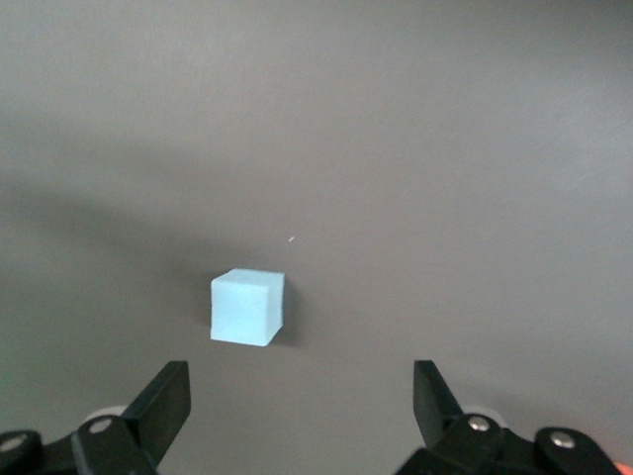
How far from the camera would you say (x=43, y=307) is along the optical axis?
1.591ft

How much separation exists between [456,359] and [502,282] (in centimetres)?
9.6

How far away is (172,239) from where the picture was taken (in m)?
0.443

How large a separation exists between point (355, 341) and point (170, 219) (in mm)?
252

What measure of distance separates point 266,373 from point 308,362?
0.173 feet

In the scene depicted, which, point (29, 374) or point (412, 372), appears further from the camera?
point (29, 374)

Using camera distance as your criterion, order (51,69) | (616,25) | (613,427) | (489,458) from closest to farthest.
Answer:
1. (489,458)
2. (616,25)
3. (613,427)
4. (51,69)

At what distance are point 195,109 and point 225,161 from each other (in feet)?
0.213

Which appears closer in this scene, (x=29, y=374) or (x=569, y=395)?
(x=569, y=395)

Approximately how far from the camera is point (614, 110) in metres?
0.352

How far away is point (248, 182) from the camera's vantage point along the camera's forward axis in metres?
0.418

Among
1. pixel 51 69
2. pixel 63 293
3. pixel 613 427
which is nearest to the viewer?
pixel 613 427

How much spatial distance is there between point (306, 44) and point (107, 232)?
0.313 metres

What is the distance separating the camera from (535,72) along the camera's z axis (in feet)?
1.174

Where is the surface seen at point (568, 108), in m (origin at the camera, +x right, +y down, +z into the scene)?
(0.235, -0.123, 0.358)

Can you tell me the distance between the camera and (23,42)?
0.435 meters

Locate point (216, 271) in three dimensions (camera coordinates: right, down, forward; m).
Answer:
(-0.119, 0.038, 0.440)

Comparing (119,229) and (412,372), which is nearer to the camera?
(412,372)

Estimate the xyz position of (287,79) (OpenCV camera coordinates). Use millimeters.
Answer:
(-33, -165, 395)

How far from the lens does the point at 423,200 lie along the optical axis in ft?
1.284

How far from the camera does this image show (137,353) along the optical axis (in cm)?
47.3

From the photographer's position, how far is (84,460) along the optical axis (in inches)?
3.56

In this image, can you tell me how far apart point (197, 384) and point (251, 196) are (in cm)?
24.1
